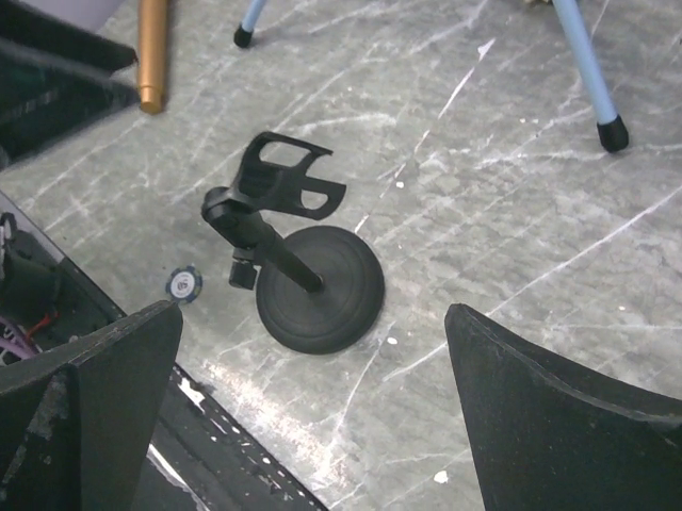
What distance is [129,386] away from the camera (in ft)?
0.364

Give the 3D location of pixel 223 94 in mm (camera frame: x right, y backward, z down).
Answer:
(-136, -527, -186)

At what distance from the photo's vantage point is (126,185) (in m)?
0.522

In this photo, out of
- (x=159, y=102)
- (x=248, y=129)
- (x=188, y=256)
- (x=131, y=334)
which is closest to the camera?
(x=131, y=334)

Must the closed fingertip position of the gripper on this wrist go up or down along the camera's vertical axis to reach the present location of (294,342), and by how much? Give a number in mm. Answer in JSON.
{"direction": "down", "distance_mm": 56}

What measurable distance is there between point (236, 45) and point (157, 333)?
496mm

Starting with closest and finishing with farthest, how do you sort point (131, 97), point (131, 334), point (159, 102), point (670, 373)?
point (131, 334) → point (131, 97) → point (670, 373) → point (159, 102)

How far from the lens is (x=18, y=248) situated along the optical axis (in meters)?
0.521

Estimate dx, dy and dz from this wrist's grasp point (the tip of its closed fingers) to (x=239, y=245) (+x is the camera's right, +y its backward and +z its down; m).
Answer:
(-0.050, -0.121, -0.024)

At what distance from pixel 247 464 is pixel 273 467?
0.075 ft

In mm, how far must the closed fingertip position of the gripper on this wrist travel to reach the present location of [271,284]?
269

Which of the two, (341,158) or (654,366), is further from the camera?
(341,158)

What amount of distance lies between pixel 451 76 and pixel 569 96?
0.355ft

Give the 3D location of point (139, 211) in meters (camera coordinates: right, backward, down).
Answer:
(-0.224, -0.504, -0.049)

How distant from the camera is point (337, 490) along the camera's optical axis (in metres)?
0.355

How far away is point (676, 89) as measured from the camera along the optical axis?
1.266 feet

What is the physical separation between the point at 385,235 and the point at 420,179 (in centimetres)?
6.2

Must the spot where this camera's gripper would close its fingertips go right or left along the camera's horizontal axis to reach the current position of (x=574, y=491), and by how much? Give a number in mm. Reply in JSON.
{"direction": "right", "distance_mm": 46}

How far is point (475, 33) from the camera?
0.459m

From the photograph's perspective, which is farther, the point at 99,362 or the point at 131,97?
the point at 131,97

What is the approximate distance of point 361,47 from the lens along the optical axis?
49.3cm

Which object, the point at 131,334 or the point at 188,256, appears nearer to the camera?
the point at 131,334

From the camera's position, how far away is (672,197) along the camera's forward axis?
1.179 ft

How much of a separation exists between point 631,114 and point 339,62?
28.1 centimetres

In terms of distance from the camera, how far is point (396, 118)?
45.1 cm

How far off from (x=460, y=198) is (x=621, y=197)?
12.4 cm

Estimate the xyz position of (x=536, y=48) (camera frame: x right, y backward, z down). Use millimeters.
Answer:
(183, -435, -194)
